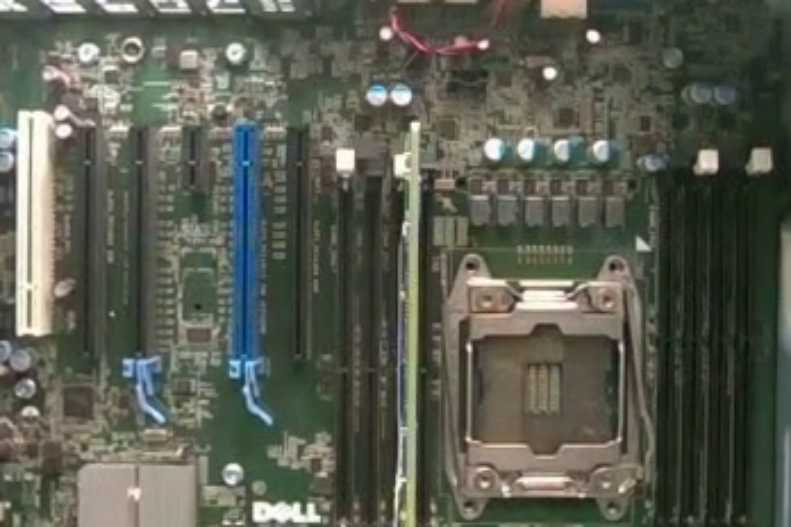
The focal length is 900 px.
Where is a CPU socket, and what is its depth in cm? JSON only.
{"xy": [542, 353], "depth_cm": 34.6}
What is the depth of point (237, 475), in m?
0.349
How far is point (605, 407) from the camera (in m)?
0.347
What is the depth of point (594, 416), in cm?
34.7
